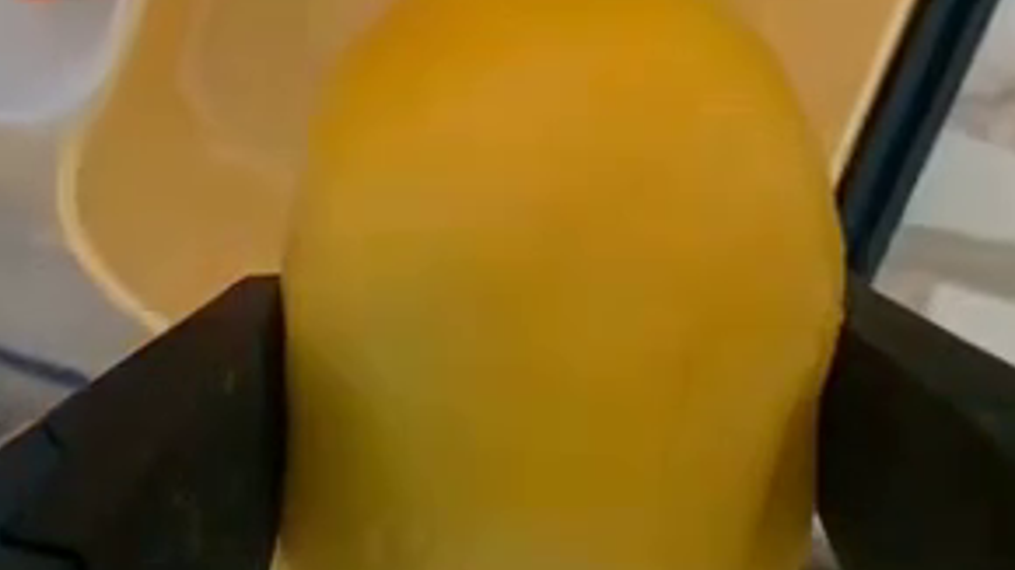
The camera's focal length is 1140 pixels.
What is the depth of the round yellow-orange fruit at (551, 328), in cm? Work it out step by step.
True size ≈ 4.5 cm
Edges: (287, 325), (833, 332)
Size in the image = √((833 − 287)² + (332 − 325)²) = 546 px
Depth = focal length × true size ÷ size in the image = 1140 × 4.5 ÷ 546 = 9.4 cm
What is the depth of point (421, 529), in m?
0.09
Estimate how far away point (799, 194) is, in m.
0.09
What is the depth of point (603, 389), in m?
0.09
